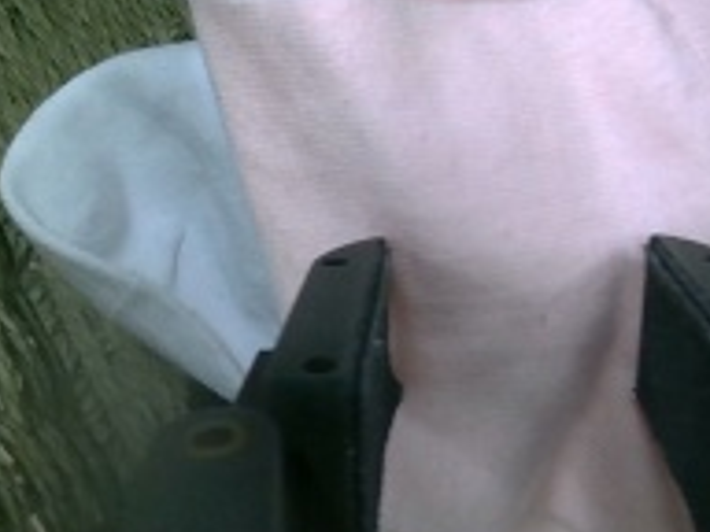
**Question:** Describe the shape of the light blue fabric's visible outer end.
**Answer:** Rounded, like a lobe

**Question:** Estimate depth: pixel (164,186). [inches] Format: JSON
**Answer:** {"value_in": 6.2}

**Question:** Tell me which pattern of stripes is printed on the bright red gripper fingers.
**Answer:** The gripper fingers are black, not bright red, and have no printed stripes.

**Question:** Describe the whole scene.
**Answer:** A pale pink piece of fabric fills much of the view, with a light blue piece of fabric sticking out from beside it on the left. Two dark gripper fingers reach in from the bottom and right, over the pink fabric. A textured green surface shows on the left, and the picture is somewhat blurry.

